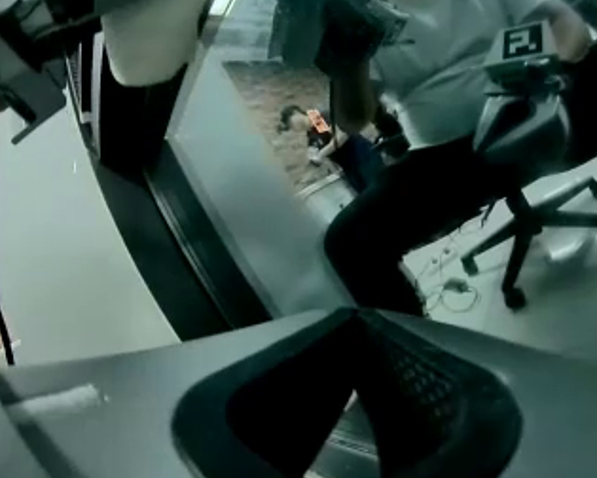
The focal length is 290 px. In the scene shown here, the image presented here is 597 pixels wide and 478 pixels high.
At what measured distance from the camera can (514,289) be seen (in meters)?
0.717

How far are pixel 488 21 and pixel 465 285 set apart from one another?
3.019 ft

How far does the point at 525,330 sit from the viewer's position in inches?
24.95

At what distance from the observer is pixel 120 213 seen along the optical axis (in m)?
0.572

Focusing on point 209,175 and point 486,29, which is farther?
point 209,175

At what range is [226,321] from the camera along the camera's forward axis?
638 mm

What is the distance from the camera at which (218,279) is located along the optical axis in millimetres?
658

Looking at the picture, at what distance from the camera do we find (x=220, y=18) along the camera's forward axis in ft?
1.198

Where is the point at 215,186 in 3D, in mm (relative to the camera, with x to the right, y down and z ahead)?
(-212, -124, 721)

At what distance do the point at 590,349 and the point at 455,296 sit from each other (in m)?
0.570

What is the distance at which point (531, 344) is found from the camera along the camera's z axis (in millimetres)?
586

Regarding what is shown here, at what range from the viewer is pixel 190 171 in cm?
69.1

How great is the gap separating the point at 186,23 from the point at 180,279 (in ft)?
1.680

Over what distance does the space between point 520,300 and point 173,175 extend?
39.50 inches

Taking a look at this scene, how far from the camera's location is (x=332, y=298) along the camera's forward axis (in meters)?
0.816

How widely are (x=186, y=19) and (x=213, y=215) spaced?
53.4 cm

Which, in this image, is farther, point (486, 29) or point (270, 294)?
point (270, 294)

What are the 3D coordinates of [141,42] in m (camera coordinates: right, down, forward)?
(-0.134, -0.145, 0.188)

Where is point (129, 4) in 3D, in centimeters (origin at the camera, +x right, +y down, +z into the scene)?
(-12.5, -14.7, 14.6)

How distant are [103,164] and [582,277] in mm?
1221
